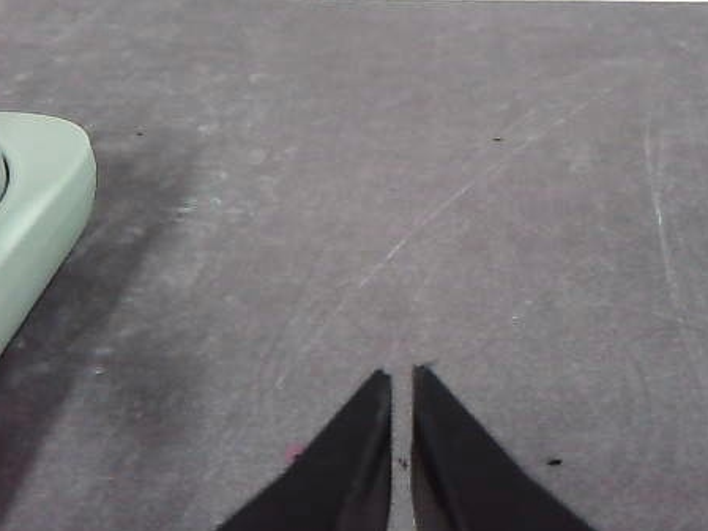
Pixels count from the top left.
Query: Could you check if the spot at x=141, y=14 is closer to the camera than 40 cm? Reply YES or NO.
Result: NO
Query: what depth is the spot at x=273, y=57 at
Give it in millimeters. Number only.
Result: 549
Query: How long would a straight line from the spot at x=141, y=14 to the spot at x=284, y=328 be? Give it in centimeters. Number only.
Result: 43.3
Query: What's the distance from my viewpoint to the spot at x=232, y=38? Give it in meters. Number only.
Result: 0.581
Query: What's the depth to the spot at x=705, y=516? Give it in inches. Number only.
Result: 9.1
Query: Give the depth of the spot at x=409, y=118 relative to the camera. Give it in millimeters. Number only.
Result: 461
